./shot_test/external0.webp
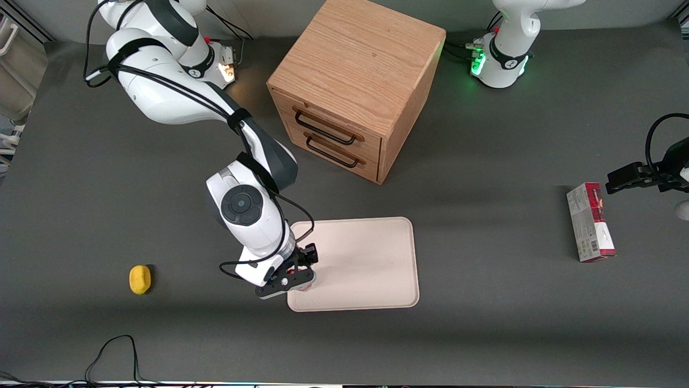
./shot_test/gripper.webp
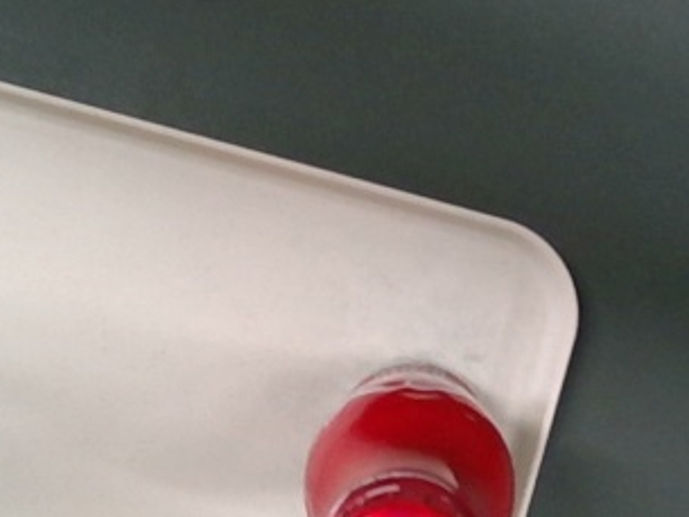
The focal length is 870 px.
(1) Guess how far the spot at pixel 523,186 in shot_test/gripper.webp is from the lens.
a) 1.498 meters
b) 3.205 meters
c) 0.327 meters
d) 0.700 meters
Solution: c
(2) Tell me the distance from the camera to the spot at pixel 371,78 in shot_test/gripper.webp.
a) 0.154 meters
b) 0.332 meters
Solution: b
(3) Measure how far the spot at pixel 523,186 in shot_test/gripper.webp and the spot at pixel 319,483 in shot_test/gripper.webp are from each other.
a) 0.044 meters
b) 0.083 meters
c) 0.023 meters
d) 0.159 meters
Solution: d
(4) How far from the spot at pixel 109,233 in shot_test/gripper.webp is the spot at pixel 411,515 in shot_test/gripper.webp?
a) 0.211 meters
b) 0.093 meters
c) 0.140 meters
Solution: a
